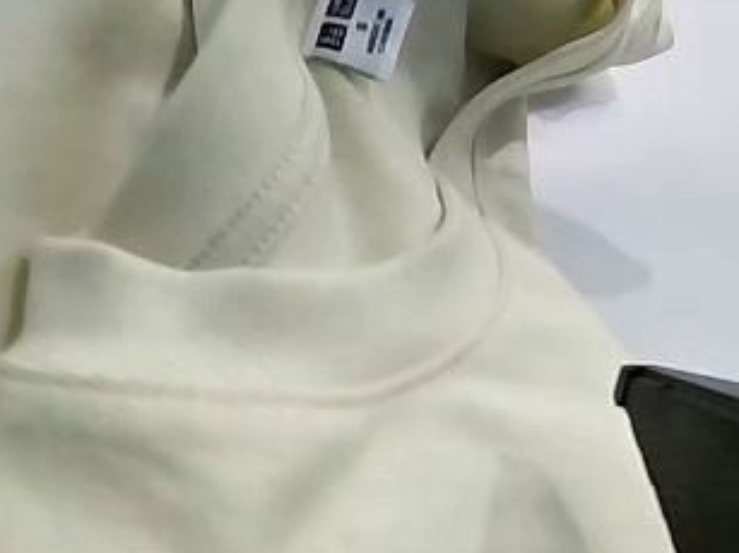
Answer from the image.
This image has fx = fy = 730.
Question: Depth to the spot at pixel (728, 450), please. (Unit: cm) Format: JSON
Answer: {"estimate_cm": 8.2}

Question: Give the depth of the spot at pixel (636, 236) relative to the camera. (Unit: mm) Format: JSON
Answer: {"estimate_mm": 219}

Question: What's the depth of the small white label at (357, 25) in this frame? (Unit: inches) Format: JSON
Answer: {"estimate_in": 6.0}

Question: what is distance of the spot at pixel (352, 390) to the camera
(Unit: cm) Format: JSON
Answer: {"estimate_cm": 11.8}

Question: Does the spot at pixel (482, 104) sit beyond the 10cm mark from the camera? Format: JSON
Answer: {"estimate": true}

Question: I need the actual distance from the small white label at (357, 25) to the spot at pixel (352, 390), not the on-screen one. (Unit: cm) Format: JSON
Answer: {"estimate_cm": 7.7}

